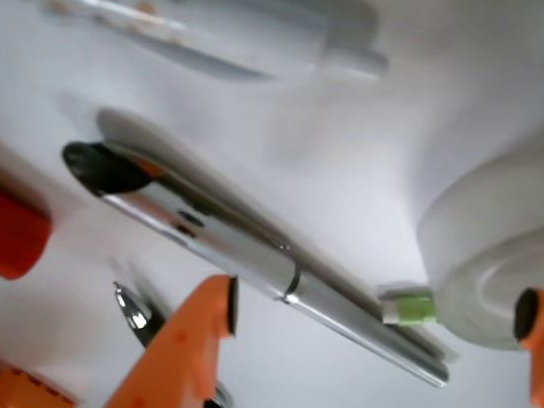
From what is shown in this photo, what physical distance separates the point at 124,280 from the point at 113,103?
0.067m

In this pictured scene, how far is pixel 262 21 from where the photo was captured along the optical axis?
0.051m

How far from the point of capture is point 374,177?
76 mm

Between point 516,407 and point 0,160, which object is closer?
point 0,160

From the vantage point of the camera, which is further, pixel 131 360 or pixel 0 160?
pixel 131 360

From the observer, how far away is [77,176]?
71 mm

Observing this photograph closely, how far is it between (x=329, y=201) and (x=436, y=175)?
24 millimetres

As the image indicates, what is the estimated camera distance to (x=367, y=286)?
0.337 ft

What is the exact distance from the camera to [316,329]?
0.123 meters

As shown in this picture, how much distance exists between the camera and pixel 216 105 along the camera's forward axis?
6.8 centimetres

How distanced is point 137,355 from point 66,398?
0.346 feet

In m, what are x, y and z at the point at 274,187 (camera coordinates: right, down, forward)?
(0.000, -0.004, 0.081)

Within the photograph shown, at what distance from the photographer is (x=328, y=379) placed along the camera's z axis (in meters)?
0.152

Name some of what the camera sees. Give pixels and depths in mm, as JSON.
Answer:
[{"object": "chrome pen", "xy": [263, 255], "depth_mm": 86}]

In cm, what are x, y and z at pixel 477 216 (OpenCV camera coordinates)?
(4.0, 0.2, 6.7)

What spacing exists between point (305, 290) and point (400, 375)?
3.17 inches

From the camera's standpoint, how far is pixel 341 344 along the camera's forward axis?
0.421 ft

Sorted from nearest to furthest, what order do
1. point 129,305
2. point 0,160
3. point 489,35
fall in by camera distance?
1. point 489,35
2. point 0,160
3. point 129,305
